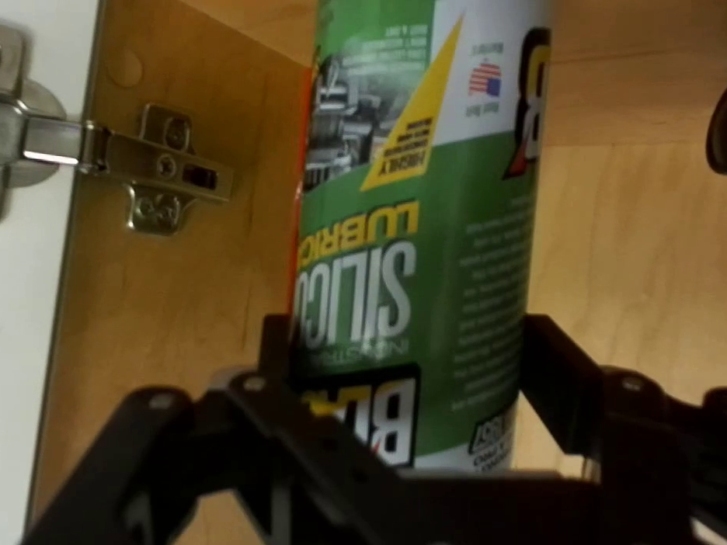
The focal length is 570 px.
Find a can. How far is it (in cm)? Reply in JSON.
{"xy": [415, 195], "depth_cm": 13.4}
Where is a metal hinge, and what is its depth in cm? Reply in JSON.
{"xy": [12, 138], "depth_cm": 19.4}
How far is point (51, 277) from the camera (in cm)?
20.8
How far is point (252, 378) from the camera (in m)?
0.122
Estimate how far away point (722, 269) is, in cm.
30.9
